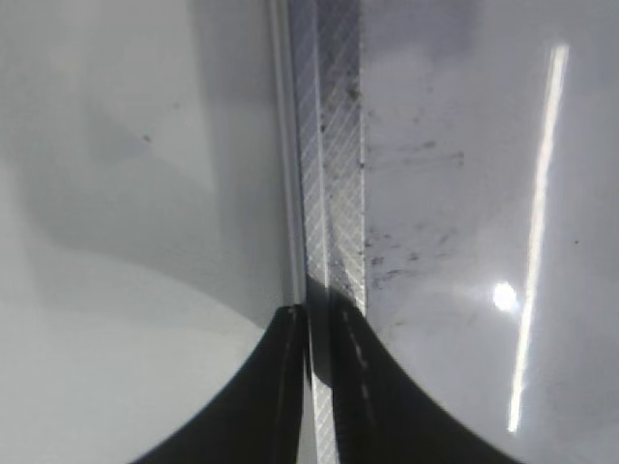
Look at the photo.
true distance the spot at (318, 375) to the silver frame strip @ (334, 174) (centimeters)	5.3
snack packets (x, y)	snack packets not visible
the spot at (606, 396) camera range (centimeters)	16.6
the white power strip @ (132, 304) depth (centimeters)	white power strip not visible
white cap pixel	not visible
